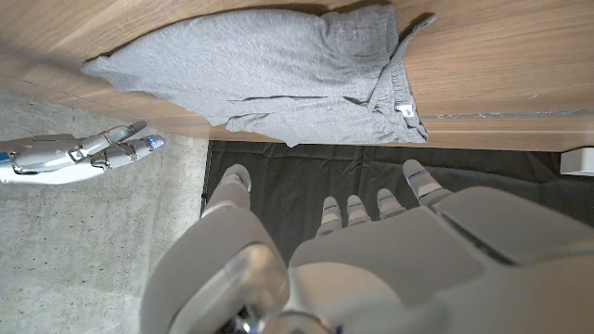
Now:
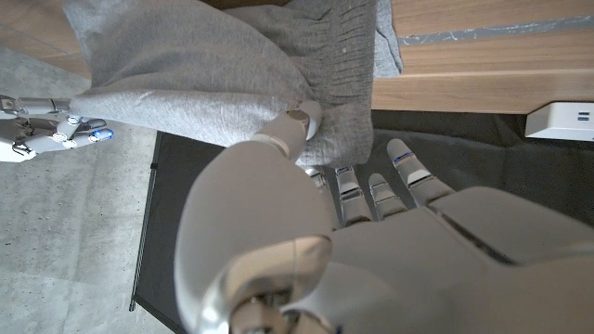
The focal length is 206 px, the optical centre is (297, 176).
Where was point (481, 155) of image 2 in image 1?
[516, 190]
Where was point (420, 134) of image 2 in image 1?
[454, 169]
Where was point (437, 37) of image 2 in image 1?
[468, 115]
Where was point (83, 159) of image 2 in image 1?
[151, 194]
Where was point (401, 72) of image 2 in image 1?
[435, 130]
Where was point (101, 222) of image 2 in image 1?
[164, 246]
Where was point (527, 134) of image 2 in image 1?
[562, 171]
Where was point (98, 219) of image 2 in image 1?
[162, 244]
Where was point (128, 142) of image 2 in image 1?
[182, 176]
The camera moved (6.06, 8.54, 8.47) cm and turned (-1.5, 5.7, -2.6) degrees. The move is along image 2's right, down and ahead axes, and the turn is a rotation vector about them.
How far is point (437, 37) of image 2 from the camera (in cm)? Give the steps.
In image 1: (468, 115)
Lens distortion: small, but non-square pixels can throw off triangulation
Depth: about 28.2 cm
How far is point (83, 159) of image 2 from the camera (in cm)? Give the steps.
In image 1: (151, 194)
Lens distortion: small
Without the rotation = (151, 194) rotated by (1.5, -5.7, 2.6) degrees = (117, 182)
Disparity in x = 117 - 83 = 34 px
Pixels from centre = 117 - 297 = -180 px
Depth = (focal length * move right - pixels from centre * move ahead) / disparity = (206 * 6.06 - (-180) * 8.47) / 34 = (1248.36 - (-1524.6)) / 34 = 2772.96 / 34 = 81.6 cm
